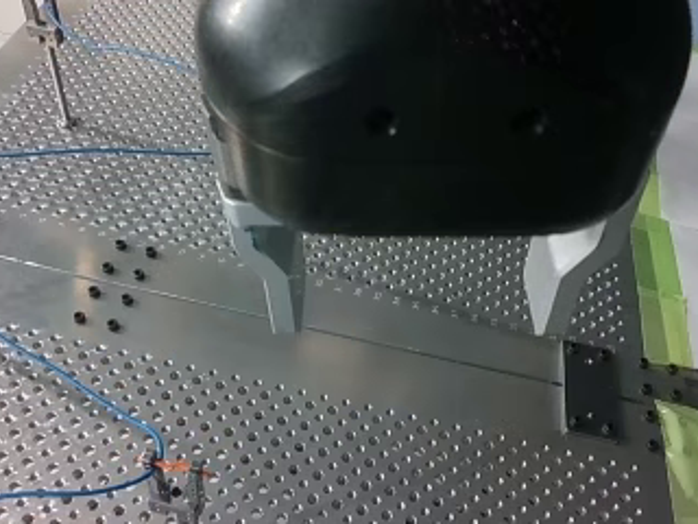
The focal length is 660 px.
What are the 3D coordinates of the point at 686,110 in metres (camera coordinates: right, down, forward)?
(0.488, -0.219, 0.957)

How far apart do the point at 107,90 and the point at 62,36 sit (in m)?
0.136

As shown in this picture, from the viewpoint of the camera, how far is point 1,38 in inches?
75.70

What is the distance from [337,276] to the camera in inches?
26.48

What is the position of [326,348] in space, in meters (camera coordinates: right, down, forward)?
(-0.021, 0.080, 0.615)

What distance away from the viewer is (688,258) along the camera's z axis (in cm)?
75.8

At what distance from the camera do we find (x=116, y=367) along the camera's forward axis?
0.576 meters

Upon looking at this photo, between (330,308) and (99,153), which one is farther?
(99,153)

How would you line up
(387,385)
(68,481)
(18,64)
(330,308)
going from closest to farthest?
1. (68,481)
2. (387,385)
3. (330,308)
4. (18,64)

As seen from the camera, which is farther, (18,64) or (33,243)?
(18,64)

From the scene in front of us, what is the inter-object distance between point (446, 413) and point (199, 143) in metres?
0.419

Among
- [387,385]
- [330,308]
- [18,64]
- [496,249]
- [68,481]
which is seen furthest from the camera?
[18,64]

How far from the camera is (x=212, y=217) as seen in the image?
0.702 m

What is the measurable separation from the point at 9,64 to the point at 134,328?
423mm

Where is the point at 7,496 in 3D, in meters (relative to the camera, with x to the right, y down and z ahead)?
(-0.248, 0.170, 0.486)

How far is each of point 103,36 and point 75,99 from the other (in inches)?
5.26

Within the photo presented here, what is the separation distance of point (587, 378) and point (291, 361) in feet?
0.922

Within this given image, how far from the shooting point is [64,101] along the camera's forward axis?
741 millimetres

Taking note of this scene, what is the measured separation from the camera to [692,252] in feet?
2.514

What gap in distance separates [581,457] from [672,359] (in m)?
0.165

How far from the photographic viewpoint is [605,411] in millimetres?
604

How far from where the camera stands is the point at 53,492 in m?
0.494

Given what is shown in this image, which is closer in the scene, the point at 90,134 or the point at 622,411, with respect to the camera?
the point at 622,411
